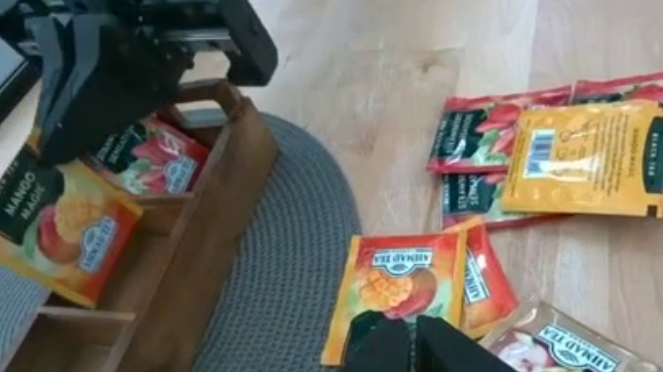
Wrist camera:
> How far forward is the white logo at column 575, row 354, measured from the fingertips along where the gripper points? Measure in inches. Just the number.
3.7
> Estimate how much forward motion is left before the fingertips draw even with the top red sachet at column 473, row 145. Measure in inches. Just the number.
8.4
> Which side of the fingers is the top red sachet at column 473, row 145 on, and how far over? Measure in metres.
right 0.058
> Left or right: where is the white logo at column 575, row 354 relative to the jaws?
right
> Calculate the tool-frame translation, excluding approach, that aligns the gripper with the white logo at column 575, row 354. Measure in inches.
right 3.2; down 2.6
